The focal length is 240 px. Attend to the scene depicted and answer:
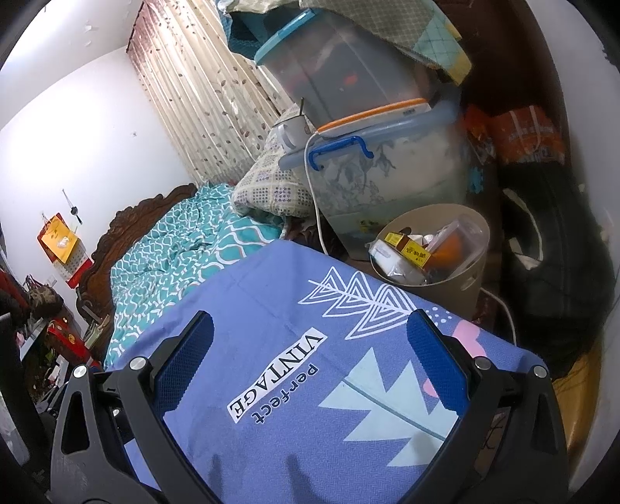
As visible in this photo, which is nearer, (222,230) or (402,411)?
(402,411)

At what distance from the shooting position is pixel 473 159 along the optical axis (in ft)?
2.678

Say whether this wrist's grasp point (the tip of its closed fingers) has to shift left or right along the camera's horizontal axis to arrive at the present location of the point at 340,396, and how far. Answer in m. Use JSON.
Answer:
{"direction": "right", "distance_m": 0.030}

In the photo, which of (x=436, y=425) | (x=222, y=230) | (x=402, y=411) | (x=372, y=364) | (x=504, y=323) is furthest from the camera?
(x=222, y=230)

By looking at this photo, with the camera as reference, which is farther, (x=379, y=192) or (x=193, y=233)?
(x=193, y=233)

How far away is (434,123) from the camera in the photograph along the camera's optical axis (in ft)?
1.129

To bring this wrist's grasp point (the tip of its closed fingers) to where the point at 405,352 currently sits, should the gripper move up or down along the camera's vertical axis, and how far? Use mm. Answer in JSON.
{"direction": "down", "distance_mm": 74}

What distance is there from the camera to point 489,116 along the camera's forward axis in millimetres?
760

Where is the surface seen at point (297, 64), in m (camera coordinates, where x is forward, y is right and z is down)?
(0.445, -0.032, -0.438)

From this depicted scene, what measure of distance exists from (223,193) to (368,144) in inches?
69.17

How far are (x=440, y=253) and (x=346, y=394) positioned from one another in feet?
0.794

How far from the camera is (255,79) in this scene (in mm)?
1144

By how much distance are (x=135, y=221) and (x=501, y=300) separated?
8.578 feet

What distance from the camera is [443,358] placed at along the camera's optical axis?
0.074m

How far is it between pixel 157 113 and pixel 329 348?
287.8 centimetres

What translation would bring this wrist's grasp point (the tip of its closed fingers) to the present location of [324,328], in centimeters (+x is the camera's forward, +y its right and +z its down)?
(18.6, 1.8, 7.2)

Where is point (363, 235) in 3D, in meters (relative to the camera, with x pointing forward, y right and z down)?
(0.657, 0.148, -0.038)

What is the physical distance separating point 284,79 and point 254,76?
3.013ft

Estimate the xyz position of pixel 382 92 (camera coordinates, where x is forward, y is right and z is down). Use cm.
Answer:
(41.1, 15.2, -33.2)

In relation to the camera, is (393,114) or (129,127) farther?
(129,127)

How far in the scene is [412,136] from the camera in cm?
38.3

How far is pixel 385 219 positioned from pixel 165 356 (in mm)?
557

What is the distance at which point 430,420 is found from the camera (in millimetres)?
152

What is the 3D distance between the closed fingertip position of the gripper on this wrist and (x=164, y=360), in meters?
0.081

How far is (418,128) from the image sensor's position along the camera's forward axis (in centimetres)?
36.3

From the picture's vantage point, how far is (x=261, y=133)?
1.474m

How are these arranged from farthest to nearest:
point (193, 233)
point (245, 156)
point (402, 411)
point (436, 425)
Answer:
point (245, 156) → point (193, 233) → point (402, 411) → point (436, 425)
